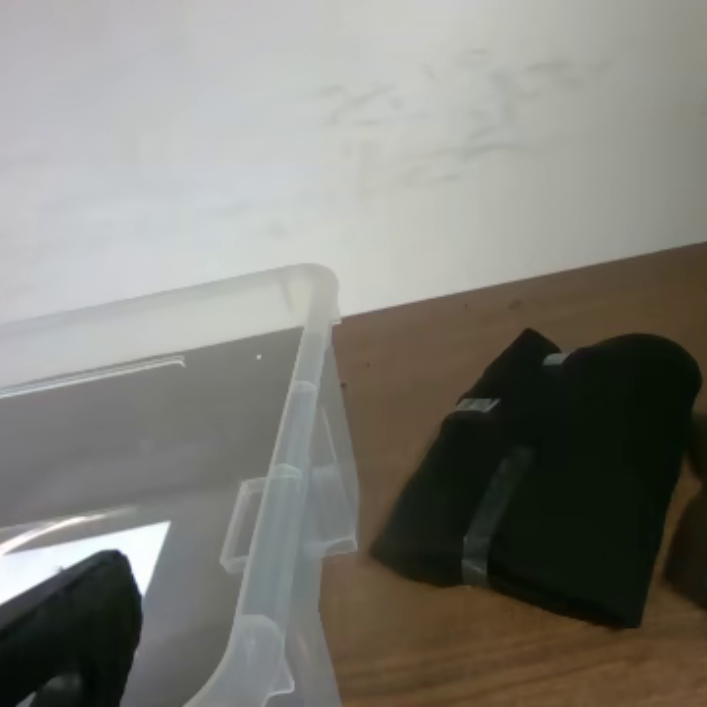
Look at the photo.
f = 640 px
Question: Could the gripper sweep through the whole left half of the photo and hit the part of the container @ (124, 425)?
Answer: yes

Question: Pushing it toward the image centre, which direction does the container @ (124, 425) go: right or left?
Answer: right

